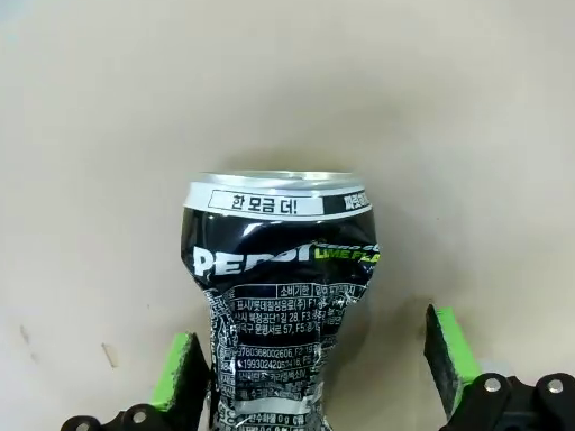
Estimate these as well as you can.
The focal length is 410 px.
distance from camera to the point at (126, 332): 16.8 cm
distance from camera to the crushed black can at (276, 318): 11.1 cm
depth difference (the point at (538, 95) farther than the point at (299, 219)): 2.8 cm
